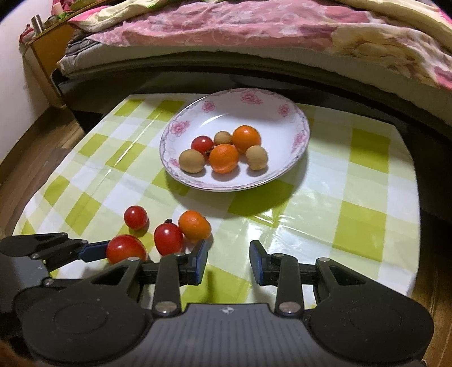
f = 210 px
Query: If you cut the photo in half but wanted to keep the smaller round tomato located at 135,216, which half would you throw away, left or right?
Result: Right
Query: If someone pokes the right side of the orange fruit located at 223,158 from the camera's perspective, does it slide closer or farther with respect to the smaller round tomato located at 135,216?
Result: Closer
